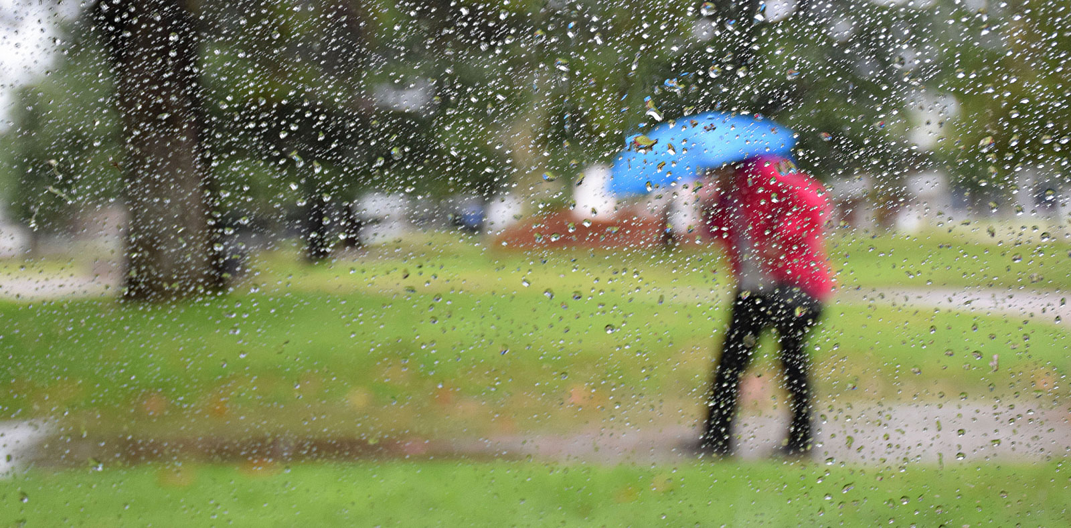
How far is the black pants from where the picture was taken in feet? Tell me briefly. Looks like 13.2 ft.
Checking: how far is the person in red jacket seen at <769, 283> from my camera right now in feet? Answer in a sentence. Its depth is about 13.1 ft.
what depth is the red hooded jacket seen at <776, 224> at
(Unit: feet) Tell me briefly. 13.1 ft or so.
